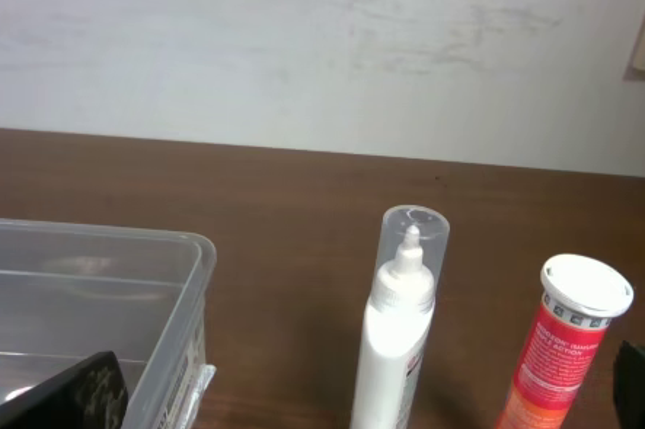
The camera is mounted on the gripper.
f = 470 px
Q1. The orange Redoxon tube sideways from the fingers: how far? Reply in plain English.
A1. Best guess: 0.092 m right.

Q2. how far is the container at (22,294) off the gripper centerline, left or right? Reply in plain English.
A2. Should be 0.194 m left.

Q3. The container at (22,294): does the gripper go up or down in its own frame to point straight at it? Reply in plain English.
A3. You'd move down.

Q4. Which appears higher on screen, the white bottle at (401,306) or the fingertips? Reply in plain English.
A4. The white bottle at (401,306) is higher in the picture.

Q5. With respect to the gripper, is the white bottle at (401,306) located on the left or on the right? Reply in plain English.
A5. Right.

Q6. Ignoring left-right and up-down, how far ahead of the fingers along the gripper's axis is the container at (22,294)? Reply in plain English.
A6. 0.156 m ahead.

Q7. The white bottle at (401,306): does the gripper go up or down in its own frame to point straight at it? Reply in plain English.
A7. The gripper should go down.

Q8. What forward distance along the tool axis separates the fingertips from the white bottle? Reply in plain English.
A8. 0.104 m or so.

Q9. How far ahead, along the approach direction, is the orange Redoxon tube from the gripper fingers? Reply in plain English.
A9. Approximately 0.080 m.

